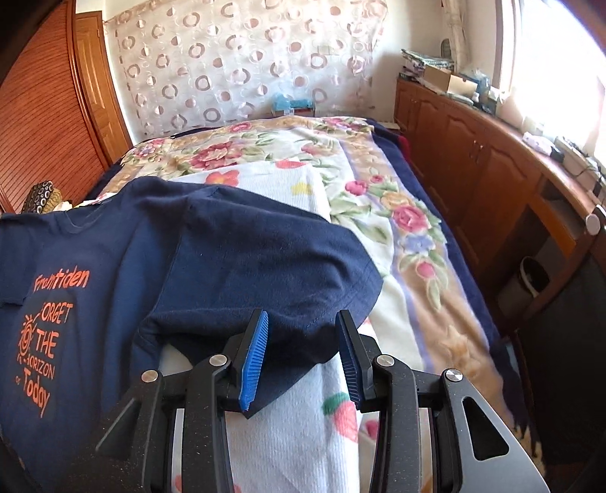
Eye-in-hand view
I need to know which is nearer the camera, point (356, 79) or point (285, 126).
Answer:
point (285, 126)
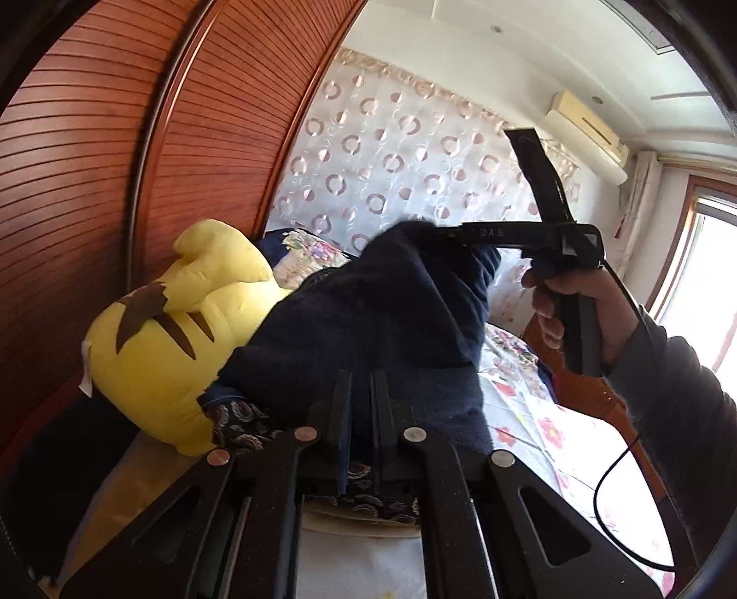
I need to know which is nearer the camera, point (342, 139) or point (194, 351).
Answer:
point (194, 351)
